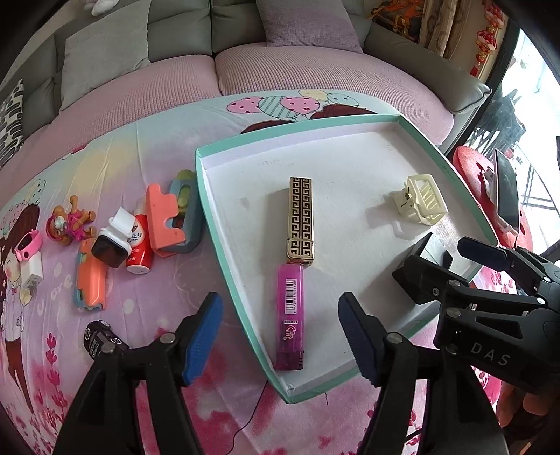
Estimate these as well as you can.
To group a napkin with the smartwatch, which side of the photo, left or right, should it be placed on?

left

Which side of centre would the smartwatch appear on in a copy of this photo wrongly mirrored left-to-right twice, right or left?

left

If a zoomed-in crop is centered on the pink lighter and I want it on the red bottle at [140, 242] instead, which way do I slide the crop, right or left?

left

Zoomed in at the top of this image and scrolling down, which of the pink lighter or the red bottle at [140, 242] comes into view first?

the red bottle

